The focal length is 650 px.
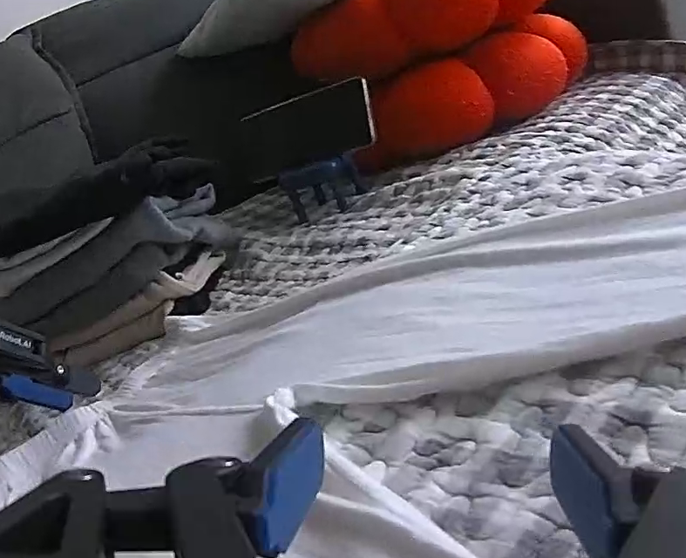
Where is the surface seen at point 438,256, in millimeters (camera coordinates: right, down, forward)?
(55, -13, 378)

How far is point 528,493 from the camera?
0.20m

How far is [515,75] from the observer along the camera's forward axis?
2.188ft

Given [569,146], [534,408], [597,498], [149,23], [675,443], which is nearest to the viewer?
[597,498]

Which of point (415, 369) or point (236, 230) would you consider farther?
point (236, 230)

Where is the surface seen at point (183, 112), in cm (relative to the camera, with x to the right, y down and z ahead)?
(-23.3, -23.7, 89.5)

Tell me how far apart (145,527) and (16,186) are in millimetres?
795

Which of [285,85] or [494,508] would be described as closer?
[494,508]

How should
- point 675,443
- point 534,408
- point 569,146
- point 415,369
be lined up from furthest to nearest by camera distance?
point 569,146 → point 415,369 → point 534,408 → point 675,443

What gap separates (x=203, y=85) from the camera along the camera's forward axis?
0.91m

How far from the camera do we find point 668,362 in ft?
0.75

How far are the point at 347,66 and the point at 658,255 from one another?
513 millimetres

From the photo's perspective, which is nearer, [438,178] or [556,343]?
[556,343]

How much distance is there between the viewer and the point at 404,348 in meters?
0.31

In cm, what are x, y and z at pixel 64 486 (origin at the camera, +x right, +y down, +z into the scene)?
(-4.2, 3.0, 8.7)

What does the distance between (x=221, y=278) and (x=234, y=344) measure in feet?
0.73

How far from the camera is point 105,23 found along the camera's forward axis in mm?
911

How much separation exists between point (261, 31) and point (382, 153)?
26.9 centimetres

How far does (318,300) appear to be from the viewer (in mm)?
431

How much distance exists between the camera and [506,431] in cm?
23.9

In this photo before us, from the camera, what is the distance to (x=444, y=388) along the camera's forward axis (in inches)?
10.75

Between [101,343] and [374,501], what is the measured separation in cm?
45.2

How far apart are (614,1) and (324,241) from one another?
49.9cm
